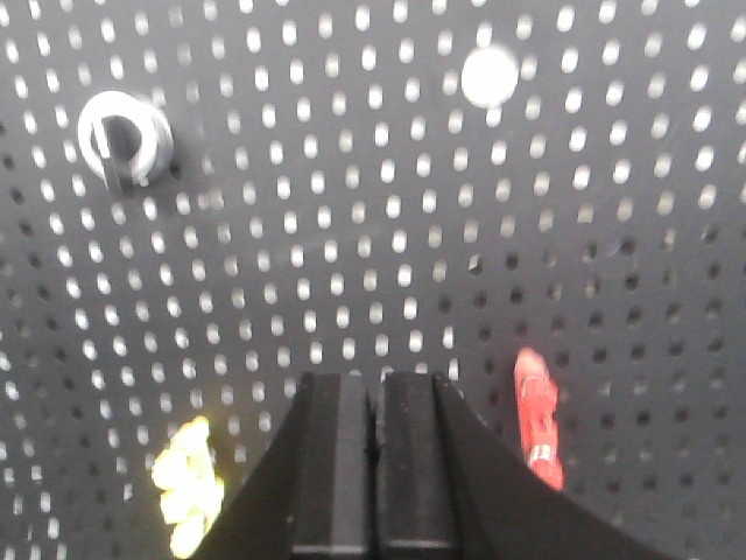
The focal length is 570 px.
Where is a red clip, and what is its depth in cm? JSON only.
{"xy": [537, 391], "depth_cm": 24.2}
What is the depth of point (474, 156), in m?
0.246
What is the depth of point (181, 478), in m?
0.268
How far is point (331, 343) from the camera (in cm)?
27.2
